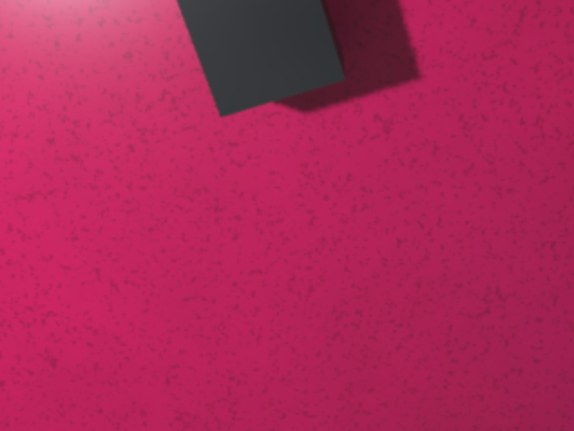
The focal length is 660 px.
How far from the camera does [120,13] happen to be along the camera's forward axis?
31.8 cm

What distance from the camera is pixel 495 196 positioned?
1.119ft

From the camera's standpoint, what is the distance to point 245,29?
0.864 feet

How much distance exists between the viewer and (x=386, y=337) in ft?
1.242

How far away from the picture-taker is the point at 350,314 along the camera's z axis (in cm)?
37.4

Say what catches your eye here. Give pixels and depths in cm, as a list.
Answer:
- block (263, 31): 26.3 cm
